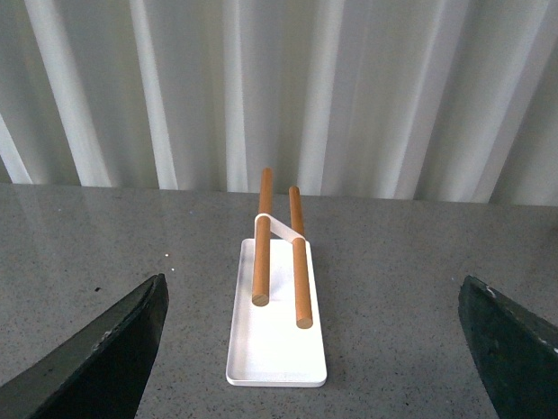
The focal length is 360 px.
### What's the camera depth reading for pixel column 543, row 315 (centimeters)?
~47.1 centimeters.

### Tell me the distance from the camera to pixel column 319, row 305. Report lengths in centimeters.
~47.1 centimeters.

### Find the real distance, not the image one, between pixel column 117, row 362 and pixel column 79, row 59. Report lengths in centimeters.
~66.6 centimeters.

